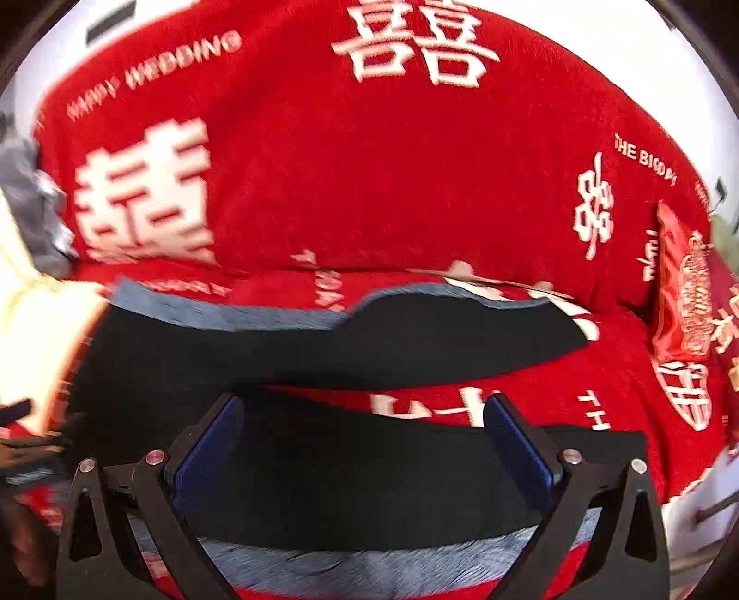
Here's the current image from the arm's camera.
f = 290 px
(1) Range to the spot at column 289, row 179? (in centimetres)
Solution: Around 38.2 centimetres.
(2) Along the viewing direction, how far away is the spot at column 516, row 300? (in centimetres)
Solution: Roughly 48.7 centimetres from the viewpoint.
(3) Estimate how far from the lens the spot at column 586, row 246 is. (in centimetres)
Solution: I'd say 42.7 centimetres.
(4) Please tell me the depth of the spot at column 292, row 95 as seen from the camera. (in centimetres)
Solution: About 30.8 centimetres.
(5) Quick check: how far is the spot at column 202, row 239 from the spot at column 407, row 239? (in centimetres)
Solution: roughly 35.5 centimetres
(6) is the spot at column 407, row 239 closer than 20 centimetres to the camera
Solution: no
